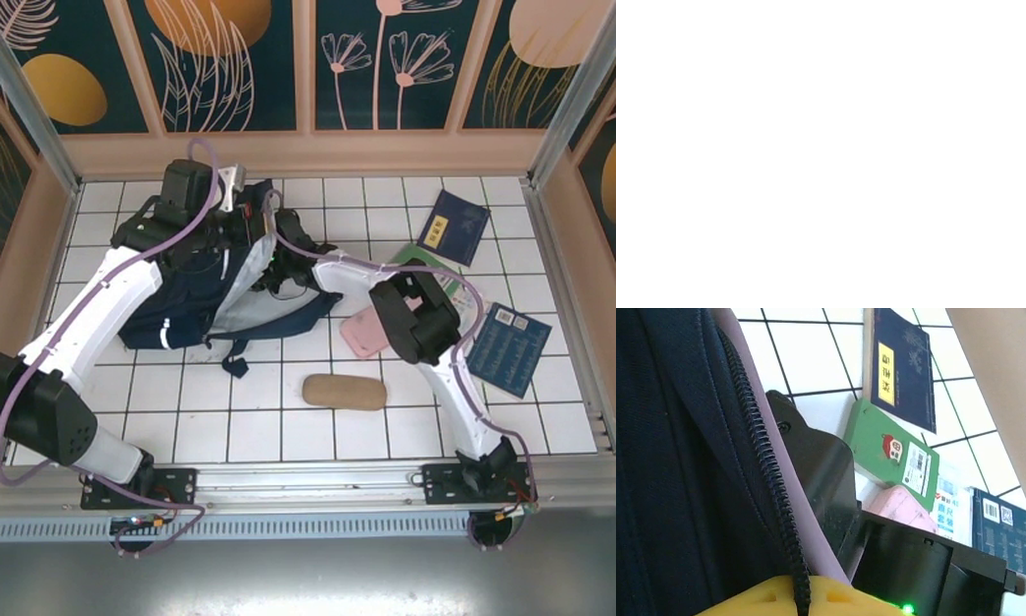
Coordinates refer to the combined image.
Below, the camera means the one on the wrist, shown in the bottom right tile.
Work out how far the navy book @ (903, 365) is from the green book @ (894, 449).
A. 14.6 cm B. 58.9 cm C. 37.0 cm D. 23.3 cm
Answer: A
Figure out the depth difference between point (831, 534) and the closer point (652, 500)
A. 3.9 cm B. 2.1 cm C. 1.1 cm
Answer: A
Range to the green book @ (894, 449)?
A. 50.1 cm B. 92.2 cm
Answer: A
I wonder if the navy book @ (903, 365) is further away from the camera than point (768, 327).
A. No B. Yes
Answer: B
Please report the distance between the lens and point (912, 516).
A. 27.1 cm B. 46.7 cm
Answer: B
I need to know: is point (1025, 323) nearer the camera than point (709, 419) is?
A. Yes B. No
Answer: B
how far apart point (709, 419) and point (831, 534)
A. 7.0 cm B. 3.2 cm
Answer: A
